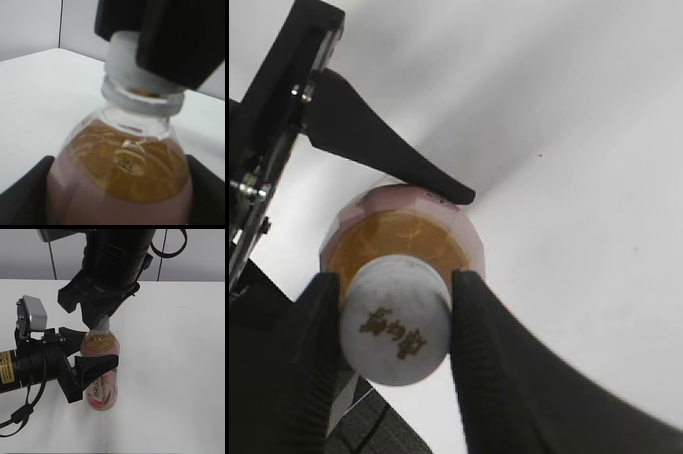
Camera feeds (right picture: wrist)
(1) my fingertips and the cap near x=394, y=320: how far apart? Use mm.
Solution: 8
